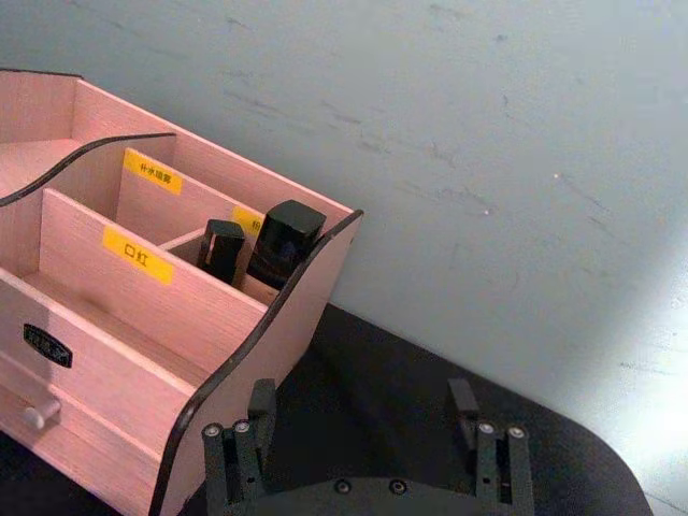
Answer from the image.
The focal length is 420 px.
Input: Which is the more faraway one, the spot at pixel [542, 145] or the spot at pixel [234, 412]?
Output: The spot at pixel [542, 145].
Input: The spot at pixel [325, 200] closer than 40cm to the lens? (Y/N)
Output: Y.
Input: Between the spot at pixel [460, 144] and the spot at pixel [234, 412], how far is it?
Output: 28.3cm.
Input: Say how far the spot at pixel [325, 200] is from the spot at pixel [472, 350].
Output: 23.5cm.
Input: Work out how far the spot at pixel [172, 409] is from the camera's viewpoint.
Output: 18.4cm.
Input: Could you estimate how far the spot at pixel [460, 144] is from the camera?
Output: 37.0cm.
